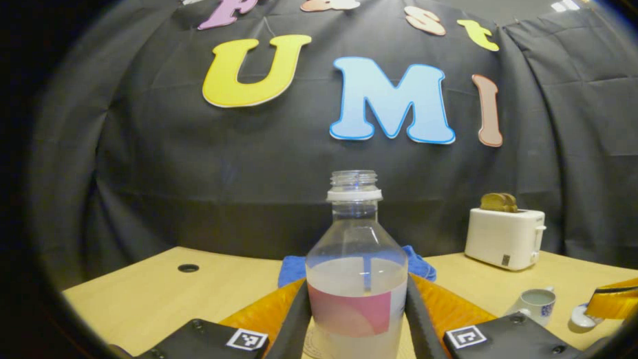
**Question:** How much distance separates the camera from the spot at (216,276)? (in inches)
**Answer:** 17.8 inches

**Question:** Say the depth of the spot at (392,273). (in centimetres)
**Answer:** 10.2 centimetres

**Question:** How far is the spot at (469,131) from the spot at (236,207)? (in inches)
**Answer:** 29.7 inches

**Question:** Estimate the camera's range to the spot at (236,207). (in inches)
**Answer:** 22.4 inches

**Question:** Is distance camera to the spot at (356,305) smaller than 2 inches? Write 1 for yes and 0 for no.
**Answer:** 0

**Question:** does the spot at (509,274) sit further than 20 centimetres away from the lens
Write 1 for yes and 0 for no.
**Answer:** 1

